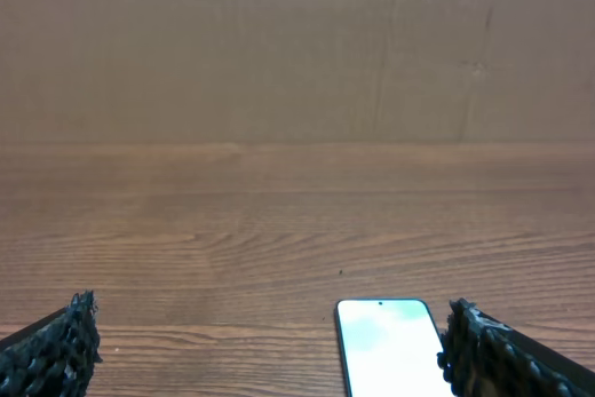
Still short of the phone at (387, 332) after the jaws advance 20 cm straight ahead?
no
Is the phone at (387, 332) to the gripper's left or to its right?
Pretty sure it's right.
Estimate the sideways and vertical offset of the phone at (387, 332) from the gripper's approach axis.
You'd move 8.6 cm right and 15.0 cm down.
